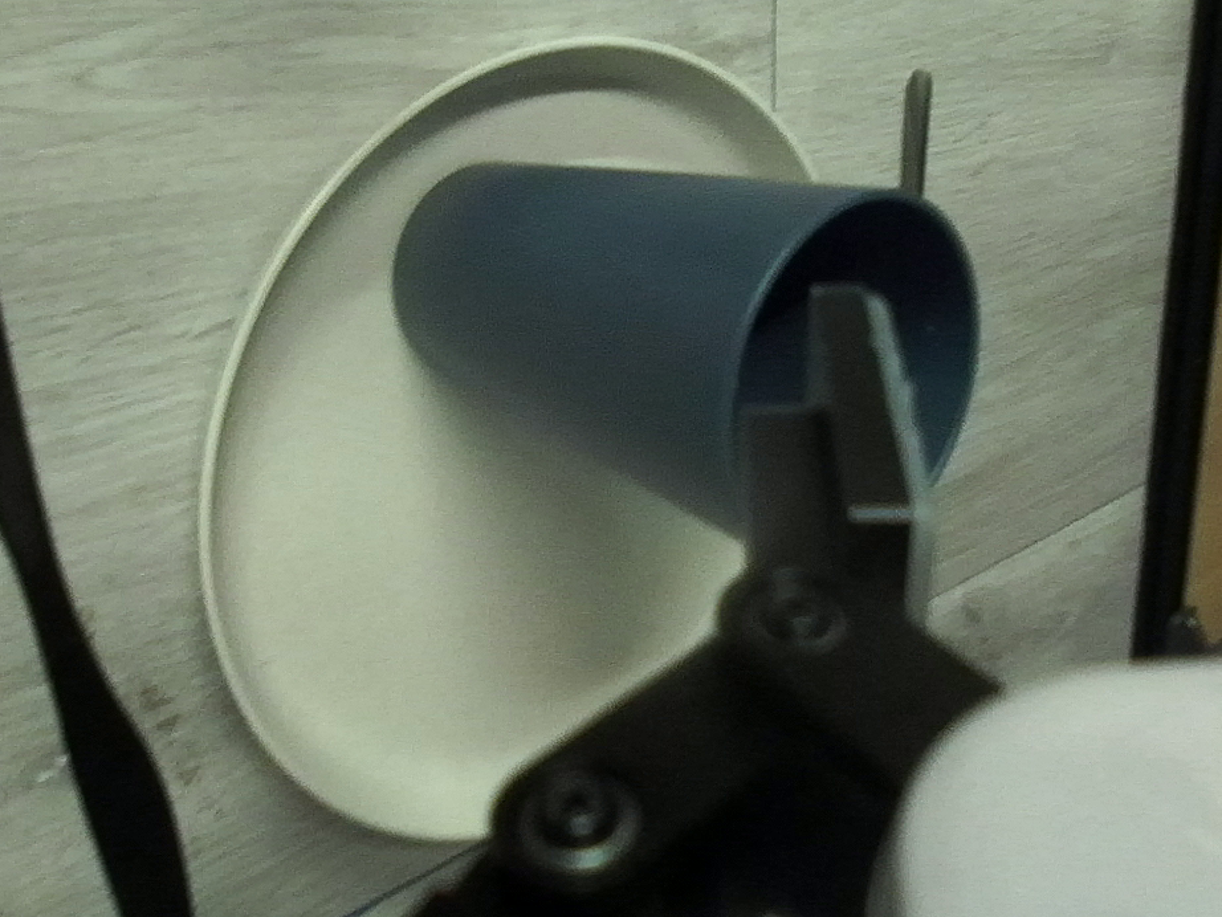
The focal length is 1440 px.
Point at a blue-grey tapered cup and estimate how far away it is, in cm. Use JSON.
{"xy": [597, 282], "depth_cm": 33.6}
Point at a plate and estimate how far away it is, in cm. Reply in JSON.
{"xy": [456, 581], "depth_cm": 44.5}
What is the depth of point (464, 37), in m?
0.409
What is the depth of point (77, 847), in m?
0.380
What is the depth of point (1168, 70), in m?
0.686
